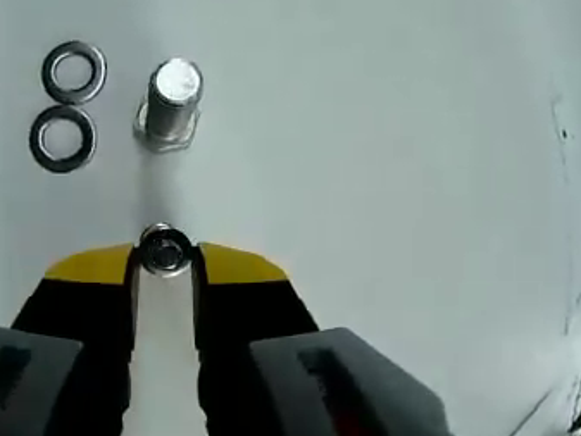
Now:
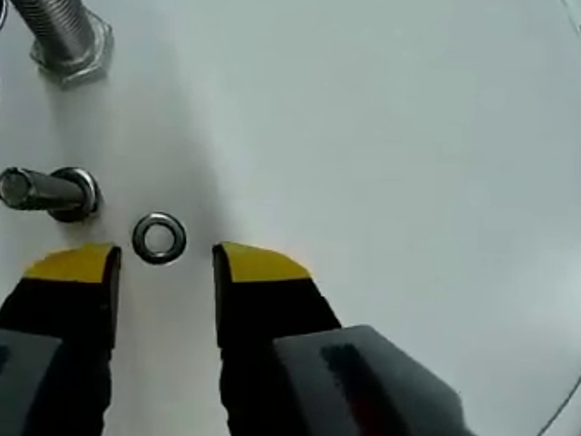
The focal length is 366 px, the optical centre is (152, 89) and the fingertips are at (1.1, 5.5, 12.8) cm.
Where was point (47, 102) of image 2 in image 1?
[137, 161]
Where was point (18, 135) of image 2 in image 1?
[109, 186]
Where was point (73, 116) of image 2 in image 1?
[158, 175]
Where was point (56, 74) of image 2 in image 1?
[148, 141]
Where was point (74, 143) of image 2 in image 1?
[156, 198]
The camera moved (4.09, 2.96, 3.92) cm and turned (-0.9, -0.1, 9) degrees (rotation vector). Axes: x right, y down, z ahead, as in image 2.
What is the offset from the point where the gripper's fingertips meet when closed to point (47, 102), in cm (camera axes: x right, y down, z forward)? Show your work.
Same point in image 1: (137, 161)
Lens distortion: small
With the camera's turn undone = (137, 161) rotated by (0.9, 0.1, -9) degrees = (149, 156)
Parallax in x = 149 - 47 = 102 px
Pixels from centre = 149 - 152 = -3 px
Depth = (focal length * move right - pixels from centre * move ahead) / parallax = (366 * 4.09 - (-3) * 3.92) / 102 = (1496.94 - (-11.76)) / 102 = 1508.7 / 102 = 14.8 cm
Right of the camera ~ -4.4 cm
Down from the camera ~ 0.5 cm
From the fingertips = (right, down, depth) - fingertips = (-4.4, 0.5, 14.8) - (1.1, 5.5, 12.8) = (-5.5, -5.0, 2.0) cm
Between the fingers? no
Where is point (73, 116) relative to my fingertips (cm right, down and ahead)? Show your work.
Same point in image 1: (158, 175)
Lens distortion: small
With the camera's turn undone = (158, 175) rotated by (0.9, 0.1, -9) degrees = (171, 167)
Parallax in x = 171 - 73 = 98 px
Pixels from centre = 171 - 152 = 19 px
Depth = (focal length * move right - pixels from centre * move ahead) / parallax = (366 * 4.09 - 19 * 3.92) / 98 = (1496.94 - 74.48) / 98 = 1422.46 / 98 = 14.5 cm
Right of the camera = (x - centre x) * depth / focal length = (73 - 152) * 14.5 / 366 = -3.1 cm
Down from the camera = (y - centre y) * depth / focal length = (116 - 89) * 14.5 / 366 = 1.1 cm
From the fingertips = (right, down, depth) - fingertips = (-3.1, 1.1, 14.5) - (1.1, 5.5, 12.8) = (-4.2, -4.4, 1.7) cm
Between the fingers? no
